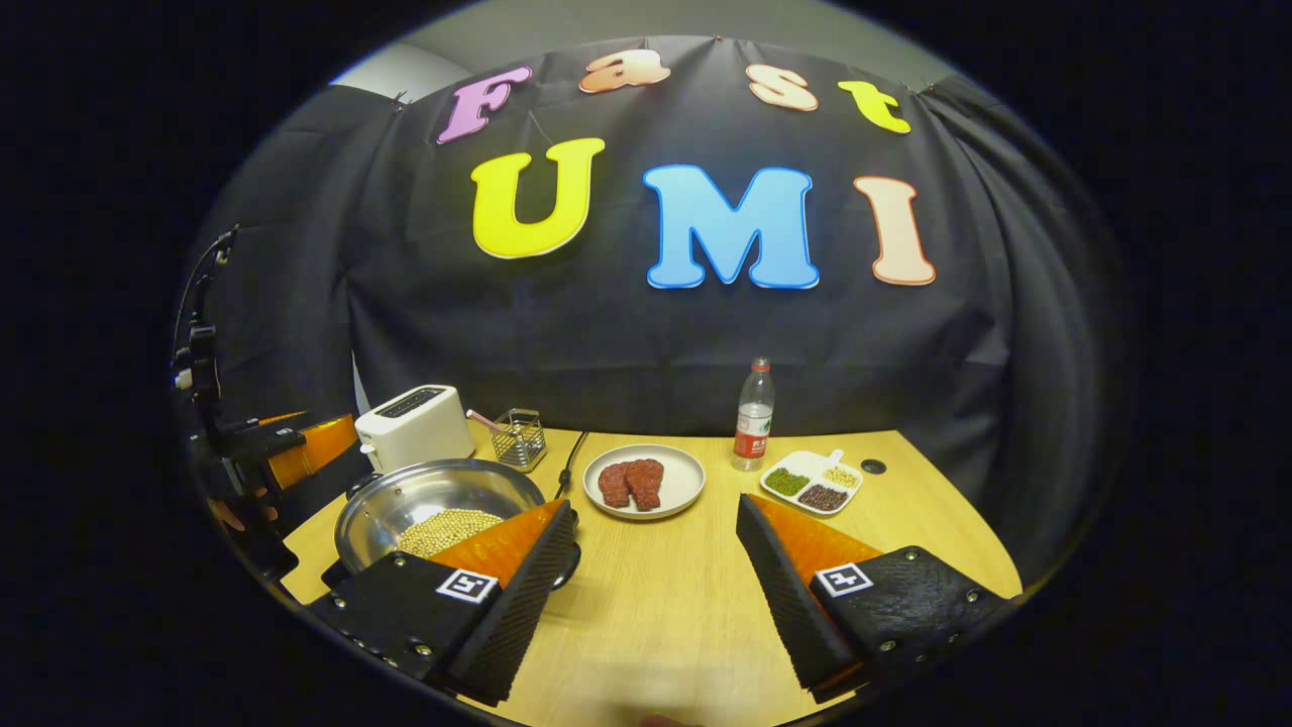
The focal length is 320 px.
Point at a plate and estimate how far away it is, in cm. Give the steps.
Pixel: (683, 473)
Edge pixels: (583, 482), (704, 482)
Size in the image = 704 − 583 = 121 px
True size ≈ 20.2 cm
Depth = focal length × true size ÷ size in the image = 320 × 20.2 ÷ 121 = 53.4 cm
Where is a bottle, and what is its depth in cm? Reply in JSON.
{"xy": [755, 392], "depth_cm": 52.5}
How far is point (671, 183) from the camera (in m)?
0.557
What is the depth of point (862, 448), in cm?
56.2
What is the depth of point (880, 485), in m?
0.438
